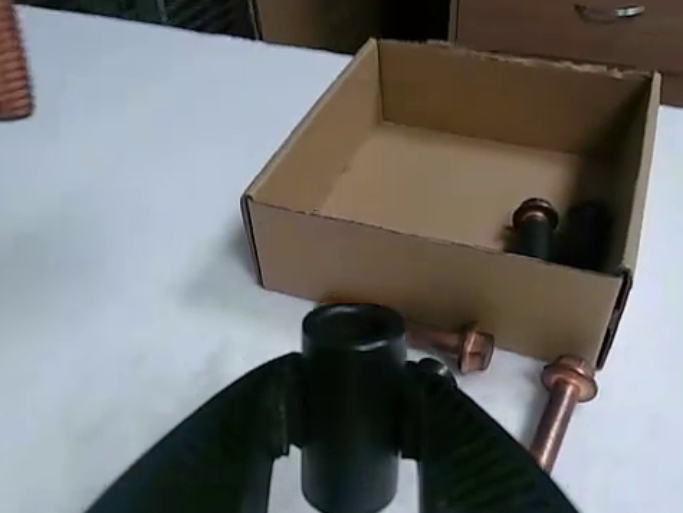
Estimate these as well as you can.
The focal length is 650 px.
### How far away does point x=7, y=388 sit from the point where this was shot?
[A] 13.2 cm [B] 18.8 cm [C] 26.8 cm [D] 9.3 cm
[C]

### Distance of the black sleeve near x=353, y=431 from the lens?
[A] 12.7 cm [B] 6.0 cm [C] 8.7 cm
[A]

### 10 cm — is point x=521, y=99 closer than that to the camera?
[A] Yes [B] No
[B]

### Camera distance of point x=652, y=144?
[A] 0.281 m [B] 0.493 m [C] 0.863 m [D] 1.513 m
[A]

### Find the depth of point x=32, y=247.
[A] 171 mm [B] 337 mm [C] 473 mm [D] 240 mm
[B]

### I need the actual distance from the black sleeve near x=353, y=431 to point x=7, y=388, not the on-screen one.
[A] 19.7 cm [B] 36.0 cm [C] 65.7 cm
[A]

